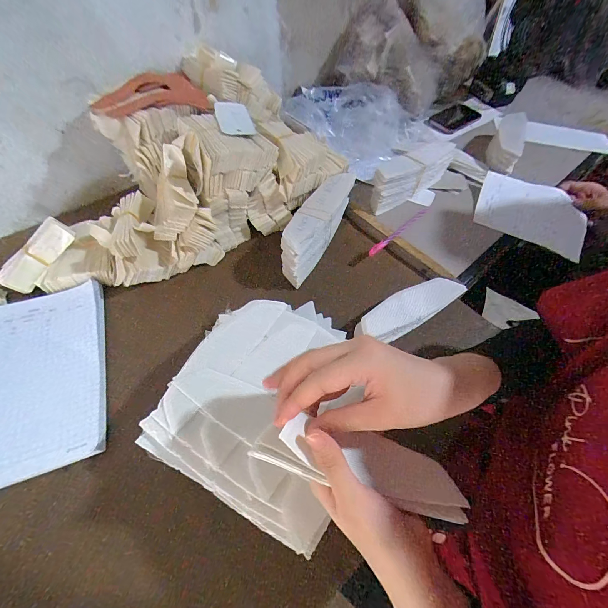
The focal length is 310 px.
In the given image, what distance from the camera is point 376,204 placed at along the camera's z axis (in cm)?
56.1

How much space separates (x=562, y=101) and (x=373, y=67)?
0.56 meters

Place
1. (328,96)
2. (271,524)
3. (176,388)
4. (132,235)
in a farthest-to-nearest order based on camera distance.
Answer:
1. (328,96)
2. (132,235)
3. (176,388)
4. (271,524)

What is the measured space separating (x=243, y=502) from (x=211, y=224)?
35.2cm

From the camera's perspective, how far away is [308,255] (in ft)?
1.57

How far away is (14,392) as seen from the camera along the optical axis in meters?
0.38

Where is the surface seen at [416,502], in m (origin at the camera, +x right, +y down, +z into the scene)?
(0.089, 0.156, 0.241)

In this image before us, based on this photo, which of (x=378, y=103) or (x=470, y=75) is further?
(x=470, y=75)

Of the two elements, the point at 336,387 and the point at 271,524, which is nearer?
the point at 336,387

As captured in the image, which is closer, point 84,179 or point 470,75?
point 84,179

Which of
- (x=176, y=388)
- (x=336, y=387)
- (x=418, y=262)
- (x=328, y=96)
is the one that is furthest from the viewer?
(x=328, y=96)

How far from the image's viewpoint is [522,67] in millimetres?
799

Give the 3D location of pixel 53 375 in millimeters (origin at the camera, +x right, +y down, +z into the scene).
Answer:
(-319, 91, 391)

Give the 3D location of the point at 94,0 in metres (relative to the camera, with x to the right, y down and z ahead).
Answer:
(-0.289, -0.418, 0.423)

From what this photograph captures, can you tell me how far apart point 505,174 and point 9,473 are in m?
0.89

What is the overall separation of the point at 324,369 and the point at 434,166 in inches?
20.36

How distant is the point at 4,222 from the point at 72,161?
15.2 centimetres

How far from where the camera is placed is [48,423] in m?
0.36

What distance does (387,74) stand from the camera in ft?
2.38

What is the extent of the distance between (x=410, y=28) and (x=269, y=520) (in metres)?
1.15

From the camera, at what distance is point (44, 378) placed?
38.9 cm

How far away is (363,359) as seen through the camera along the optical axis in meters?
0.22

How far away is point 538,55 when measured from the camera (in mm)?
774
